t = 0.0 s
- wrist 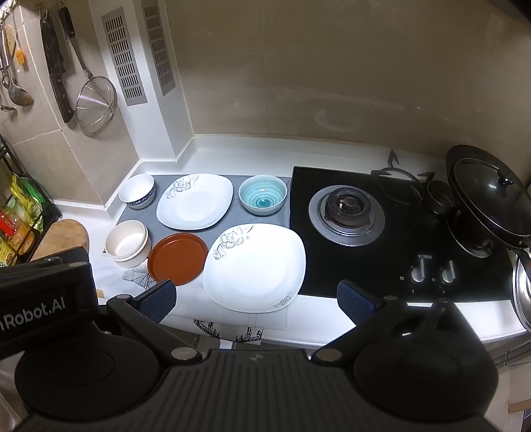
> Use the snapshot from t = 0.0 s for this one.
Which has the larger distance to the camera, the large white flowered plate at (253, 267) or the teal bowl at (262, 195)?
the teal bowl
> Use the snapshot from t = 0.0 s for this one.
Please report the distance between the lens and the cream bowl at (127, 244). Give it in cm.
about 57.2 cm
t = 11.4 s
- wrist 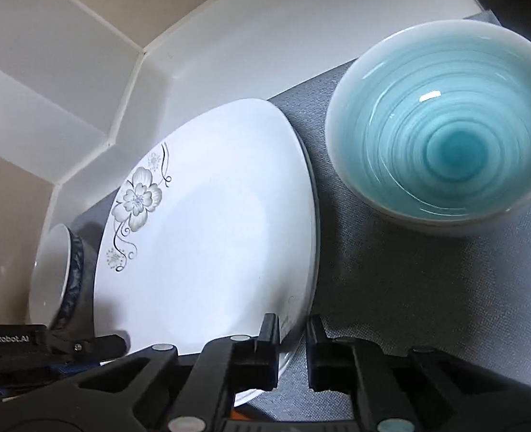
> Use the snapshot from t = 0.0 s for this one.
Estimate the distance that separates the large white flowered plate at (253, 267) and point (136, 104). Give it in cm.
about 54.7 cm
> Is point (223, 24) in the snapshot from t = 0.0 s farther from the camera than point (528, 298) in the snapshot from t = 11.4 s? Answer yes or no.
yes
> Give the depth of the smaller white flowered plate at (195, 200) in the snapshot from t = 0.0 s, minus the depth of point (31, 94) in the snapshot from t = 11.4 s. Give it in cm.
36.8 cm
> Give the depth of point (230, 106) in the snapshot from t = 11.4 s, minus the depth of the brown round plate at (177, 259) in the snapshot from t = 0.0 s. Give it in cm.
-28.0 cm
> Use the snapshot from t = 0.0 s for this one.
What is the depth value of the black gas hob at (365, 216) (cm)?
about 56.5 cm
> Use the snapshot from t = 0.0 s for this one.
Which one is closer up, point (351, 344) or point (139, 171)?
point (351, 344)
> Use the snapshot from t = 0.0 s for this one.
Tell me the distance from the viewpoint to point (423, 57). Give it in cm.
about 45.0 cm
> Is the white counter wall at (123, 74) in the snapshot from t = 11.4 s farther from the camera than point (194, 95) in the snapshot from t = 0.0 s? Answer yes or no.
no
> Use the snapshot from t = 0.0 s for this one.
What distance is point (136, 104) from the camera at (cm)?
about 58.4 cm
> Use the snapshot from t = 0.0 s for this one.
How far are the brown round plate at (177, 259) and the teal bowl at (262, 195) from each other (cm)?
about 27.3 cm
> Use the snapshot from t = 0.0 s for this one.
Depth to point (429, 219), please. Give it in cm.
about 57.5 cm
